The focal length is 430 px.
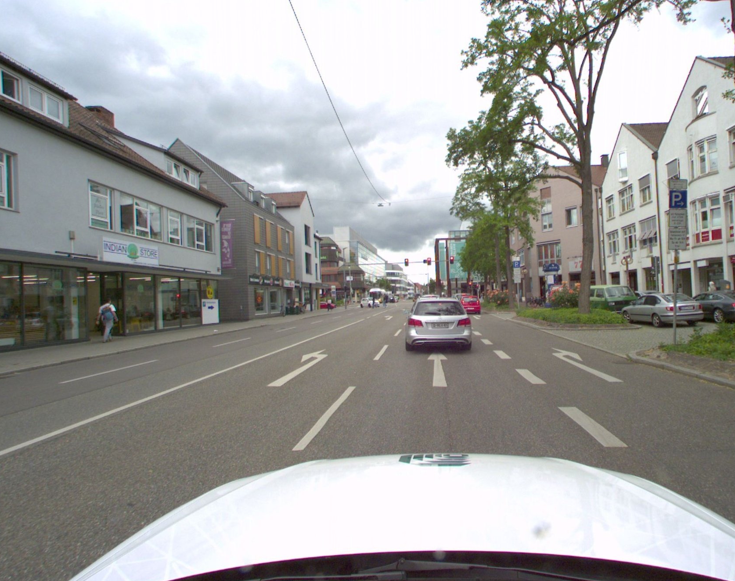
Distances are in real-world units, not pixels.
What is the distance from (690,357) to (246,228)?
31.0 metres

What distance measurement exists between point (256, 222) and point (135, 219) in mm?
10128

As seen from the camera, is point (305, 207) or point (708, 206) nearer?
point (708, 206)

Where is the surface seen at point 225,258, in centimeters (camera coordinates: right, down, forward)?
(-900, -207, 2947)

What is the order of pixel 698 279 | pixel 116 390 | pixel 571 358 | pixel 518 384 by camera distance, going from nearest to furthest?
pixel 518 384 < pixel 116 390 < pixel 571 358 < pixel 698 279

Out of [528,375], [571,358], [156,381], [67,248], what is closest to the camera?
[528,375]

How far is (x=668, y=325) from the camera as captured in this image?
16495 mm

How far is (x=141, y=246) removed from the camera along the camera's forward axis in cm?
2077

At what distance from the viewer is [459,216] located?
4373cm

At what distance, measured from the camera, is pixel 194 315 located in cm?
2789

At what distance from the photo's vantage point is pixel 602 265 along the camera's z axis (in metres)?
42.6

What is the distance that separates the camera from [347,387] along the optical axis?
7.21 meters

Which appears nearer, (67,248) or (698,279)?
(67,248)

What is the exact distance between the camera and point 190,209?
1058 inches

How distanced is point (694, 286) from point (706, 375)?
2489 centimetres

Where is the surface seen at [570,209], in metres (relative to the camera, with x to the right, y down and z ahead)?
(23.35, -9.19, 46.11)

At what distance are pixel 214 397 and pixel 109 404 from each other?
1.45 metres

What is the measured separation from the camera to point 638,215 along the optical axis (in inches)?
1280

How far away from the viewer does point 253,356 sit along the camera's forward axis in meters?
11.6

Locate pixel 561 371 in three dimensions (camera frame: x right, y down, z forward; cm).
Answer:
(377, 156, 780)

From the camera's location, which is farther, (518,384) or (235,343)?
(235,343)

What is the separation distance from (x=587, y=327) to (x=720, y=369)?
10.1 m

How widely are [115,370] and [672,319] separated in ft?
61.4
